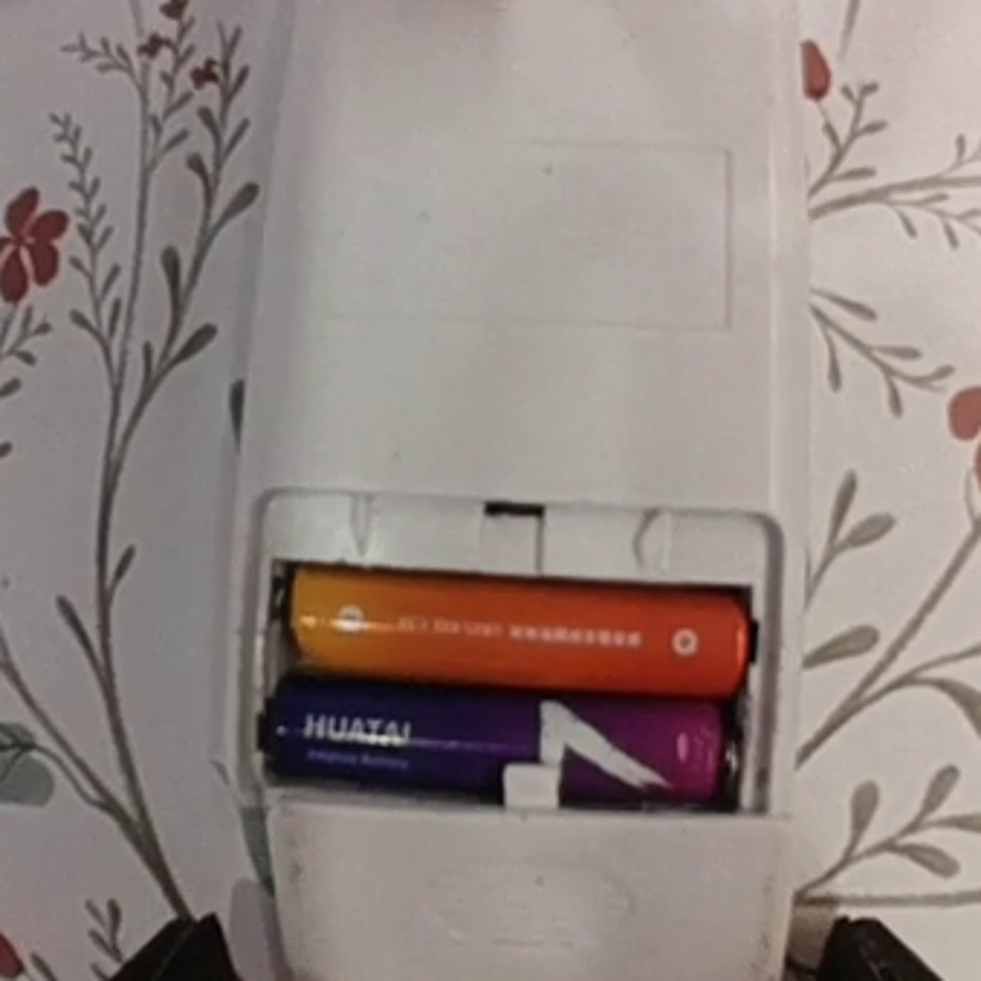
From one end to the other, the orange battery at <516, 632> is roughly 4 cm.
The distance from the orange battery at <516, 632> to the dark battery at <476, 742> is 1 cm.
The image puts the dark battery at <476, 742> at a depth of 9 cm.
